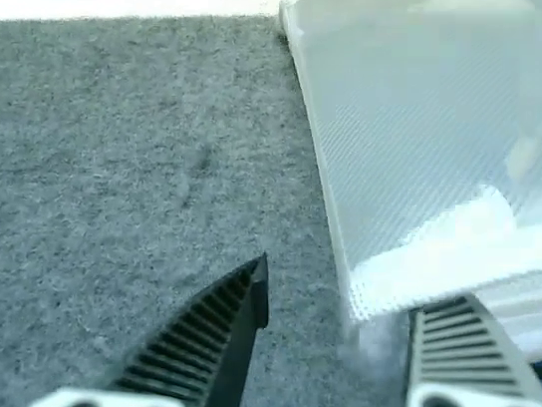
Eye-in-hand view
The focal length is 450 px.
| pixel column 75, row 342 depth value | 201 mm. |
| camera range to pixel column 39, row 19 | 298 mm. |
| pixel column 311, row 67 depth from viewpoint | 250 mm. |
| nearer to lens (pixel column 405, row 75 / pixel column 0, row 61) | Pixel column 405, row 75. |
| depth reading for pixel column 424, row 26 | 247 mm. |
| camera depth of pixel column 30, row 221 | 230 mm. |
